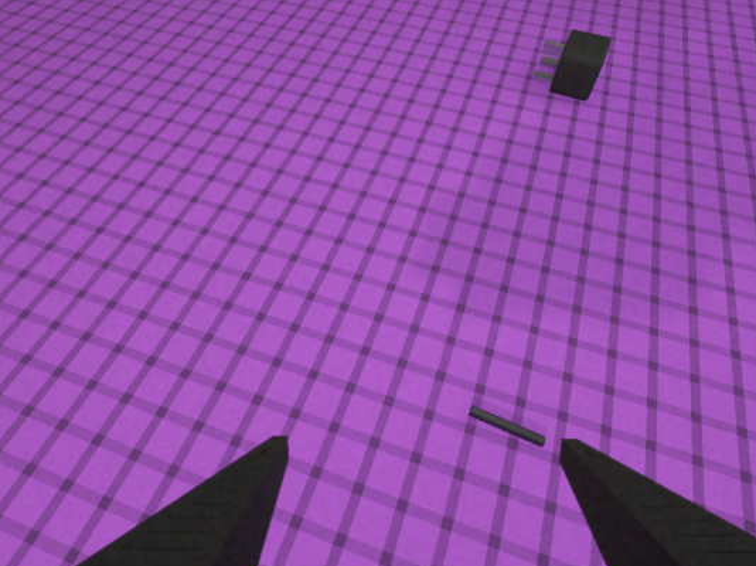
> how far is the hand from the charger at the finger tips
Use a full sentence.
The distance separating the charger from the fingertips is 298mm.
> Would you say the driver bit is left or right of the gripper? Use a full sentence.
To reach the driver bit, the hand has to go right.
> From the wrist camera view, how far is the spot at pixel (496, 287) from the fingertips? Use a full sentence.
Measured at the fingertips, my distance to the spot at pixel (496, 287) is 135mm.
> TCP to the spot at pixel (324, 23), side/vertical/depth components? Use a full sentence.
The TCP reaches the spot at pixel (324, 23) after a tool-frame translation of 71mm to the left, 216mm up and 318mm forward.
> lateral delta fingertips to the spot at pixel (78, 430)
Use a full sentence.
The TCP must translate sideways to align with the spot at pixel (78, 430), by 156mm to the left.
